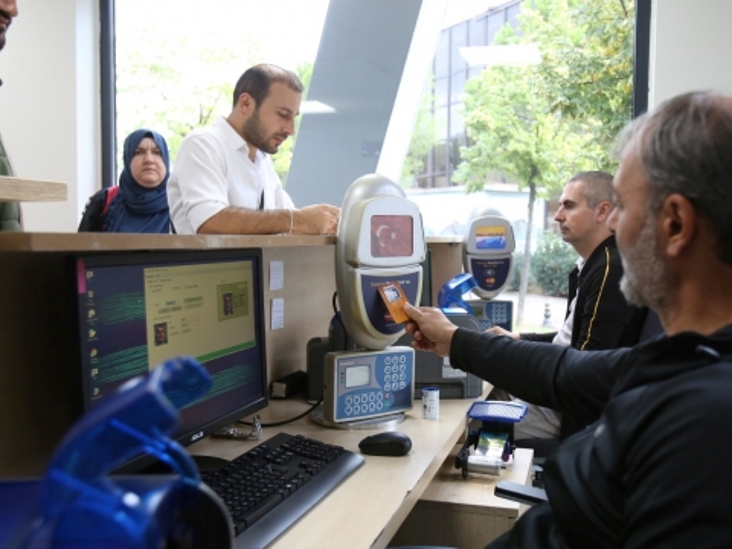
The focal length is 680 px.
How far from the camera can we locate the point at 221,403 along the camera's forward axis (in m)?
1.40

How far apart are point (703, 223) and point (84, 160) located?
172 inches

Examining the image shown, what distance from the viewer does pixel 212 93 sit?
489cm

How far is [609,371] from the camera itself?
1296 mm

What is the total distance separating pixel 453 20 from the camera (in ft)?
14.2

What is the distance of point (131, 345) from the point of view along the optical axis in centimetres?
116

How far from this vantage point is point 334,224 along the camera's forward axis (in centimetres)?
205

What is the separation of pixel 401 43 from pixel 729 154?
4123 millimetres

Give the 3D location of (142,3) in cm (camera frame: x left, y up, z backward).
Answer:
(152, 185, -478)

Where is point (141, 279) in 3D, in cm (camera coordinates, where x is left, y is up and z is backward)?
(38, -1, -118)

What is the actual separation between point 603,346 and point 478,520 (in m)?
1.06

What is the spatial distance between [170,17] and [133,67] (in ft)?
1.46

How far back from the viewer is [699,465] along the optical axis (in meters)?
0.73

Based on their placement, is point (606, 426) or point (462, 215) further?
point (462, 215)

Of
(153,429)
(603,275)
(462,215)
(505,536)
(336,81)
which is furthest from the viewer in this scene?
(336,81)

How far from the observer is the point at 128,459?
1.12m

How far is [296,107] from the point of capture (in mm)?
2695

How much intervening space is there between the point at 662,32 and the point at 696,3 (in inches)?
7.7

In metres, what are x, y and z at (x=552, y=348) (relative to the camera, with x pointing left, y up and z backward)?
(-0.40, -0.16, -1.45)

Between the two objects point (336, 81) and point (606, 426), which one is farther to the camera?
point (336, 81)

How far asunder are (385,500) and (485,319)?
226 centimetres

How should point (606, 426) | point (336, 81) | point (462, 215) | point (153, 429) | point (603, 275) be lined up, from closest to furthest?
point (153, 429)
point (606, 426)
point (603, 275)
point (462, 215)
point (336, 81)

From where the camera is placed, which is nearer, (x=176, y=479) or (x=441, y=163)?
(x=176, y=479)
